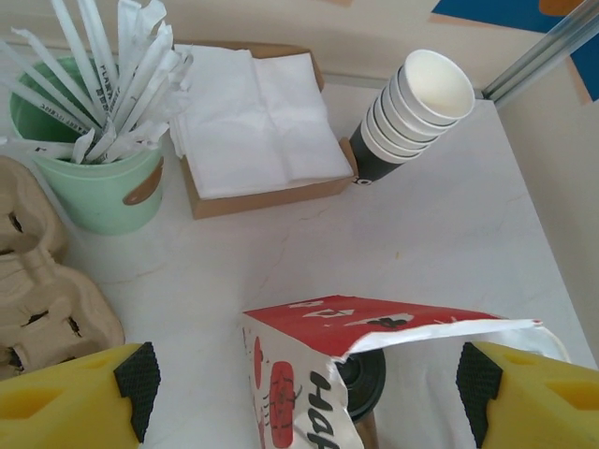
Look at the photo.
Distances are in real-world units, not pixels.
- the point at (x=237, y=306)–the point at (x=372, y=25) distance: 44.1cm
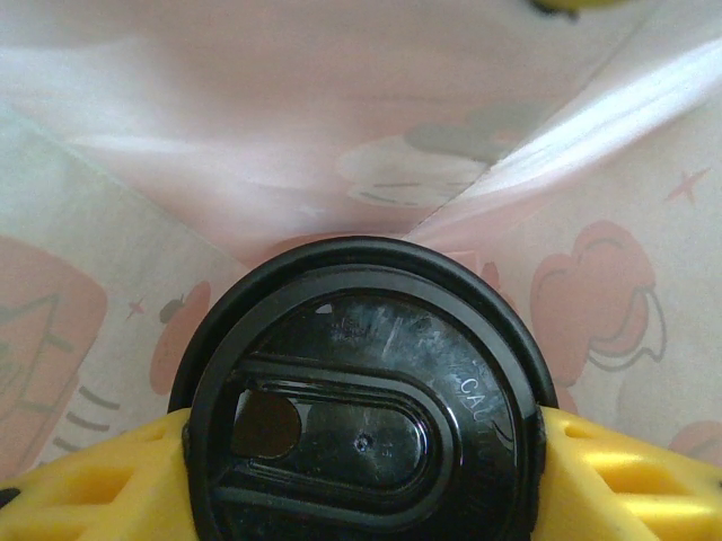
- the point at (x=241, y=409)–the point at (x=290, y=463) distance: 1.4cm
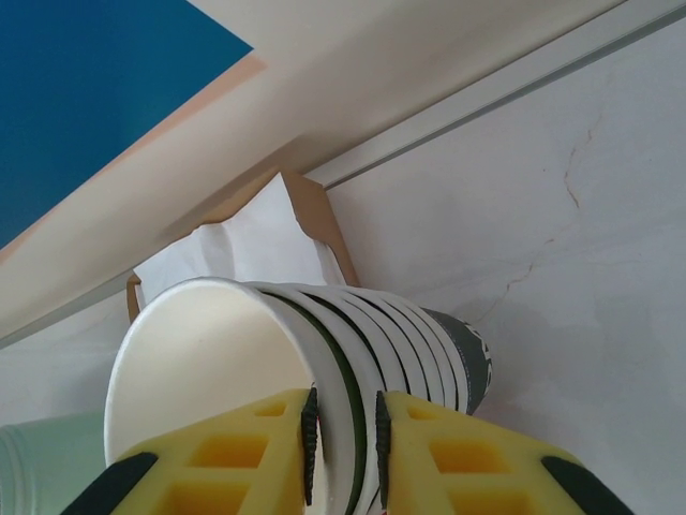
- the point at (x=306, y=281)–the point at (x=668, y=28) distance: 26.6cm
